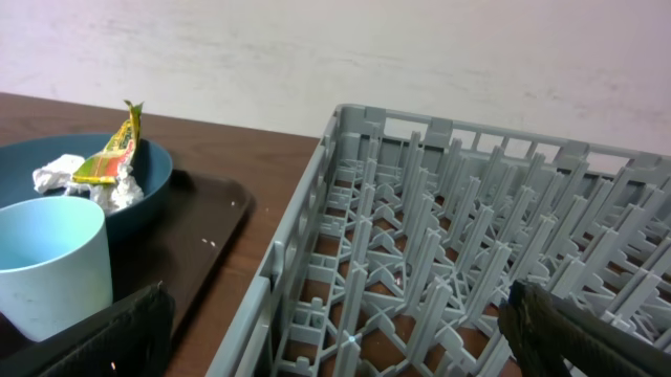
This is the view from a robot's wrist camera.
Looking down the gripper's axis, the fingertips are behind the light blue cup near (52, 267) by 88 millimetres.
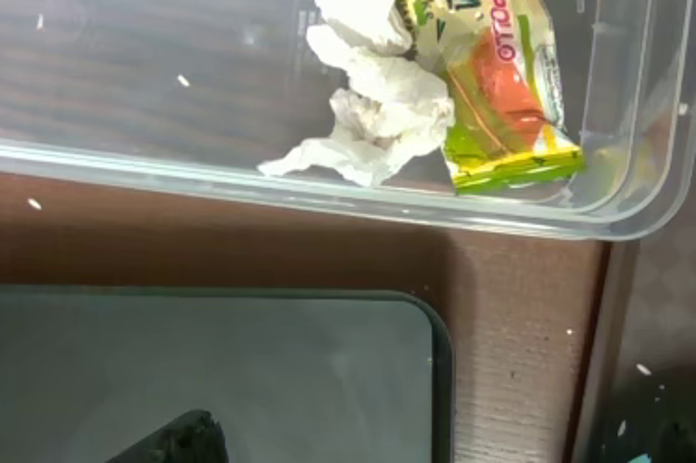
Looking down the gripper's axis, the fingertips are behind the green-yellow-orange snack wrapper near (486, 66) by 181 millimetres.
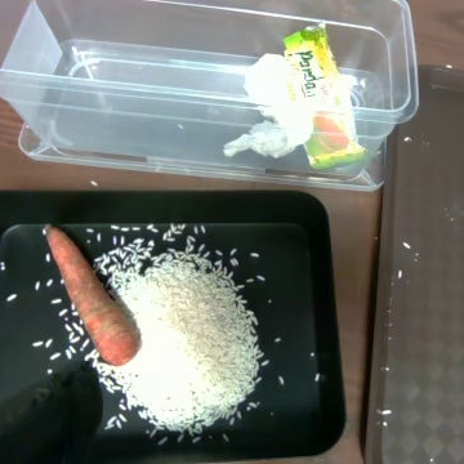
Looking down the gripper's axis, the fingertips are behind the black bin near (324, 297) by 201 millimetres.
